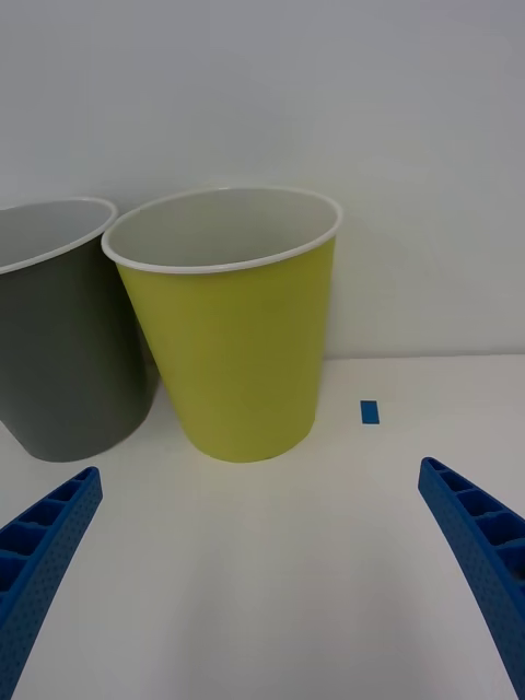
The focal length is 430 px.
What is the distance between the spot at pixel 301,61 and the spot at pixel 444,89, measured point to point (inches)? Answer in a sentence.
The spot at pixel 301,61 and the spot at pixel 444,89 sit about 5 inches from each other.
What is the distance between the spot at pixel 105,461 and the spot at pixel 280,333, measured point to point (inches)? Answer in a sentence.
The spot at pixel 105,461 and the spot at pixel 280,333 sit about 10 inches from each other.
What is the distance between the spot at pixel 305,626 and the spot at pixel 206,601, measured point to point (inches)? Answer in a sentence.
The spot at pixel 305,626 and the spot at pixel 206,601 sit about 3 inches from each other.
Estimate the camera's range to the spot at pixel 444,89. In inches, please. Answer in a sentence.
Along the camera's viewing axis, the spot at pixel 444,89 is 15 inches out.
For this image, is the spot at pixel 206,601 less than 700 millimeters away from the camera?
Yep.
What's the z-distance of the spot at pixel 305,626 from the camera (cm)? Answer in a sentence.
In camera coordinates, the spot at pixel 305,626 has a depth of 31 centimeters.
